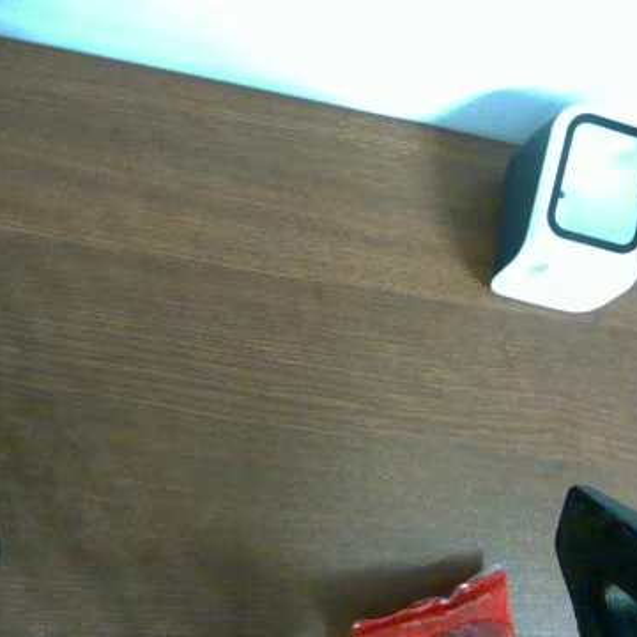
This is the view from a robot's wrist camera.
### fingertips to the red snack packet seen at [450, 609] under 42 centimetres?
Yes.

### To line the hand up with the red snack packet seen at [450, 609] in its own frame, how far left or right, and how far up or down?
10.7 centimetres right, 25.4 centimetres down.

